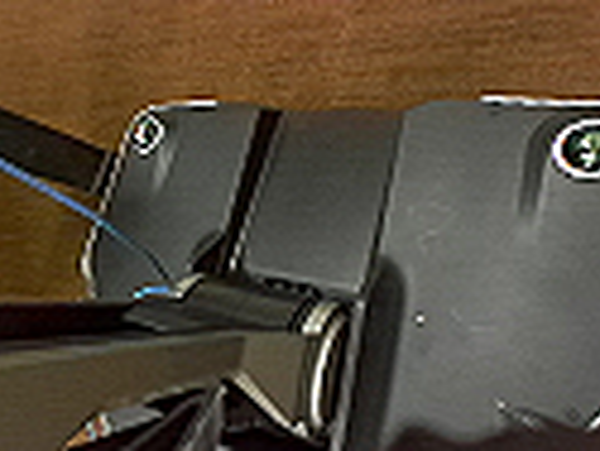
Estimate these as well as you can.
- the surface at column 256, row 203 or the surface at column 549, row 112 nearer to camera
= surface at column 549, row 112
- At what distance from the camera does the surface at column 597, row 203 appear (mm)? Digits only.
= 389
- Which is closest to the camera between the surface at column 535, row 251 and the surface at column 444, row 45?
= surface at column 535, row 251
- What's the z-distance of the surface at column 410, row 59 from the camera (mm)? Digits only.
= 690
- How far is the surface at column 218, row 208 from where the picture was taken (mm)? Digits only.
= 548
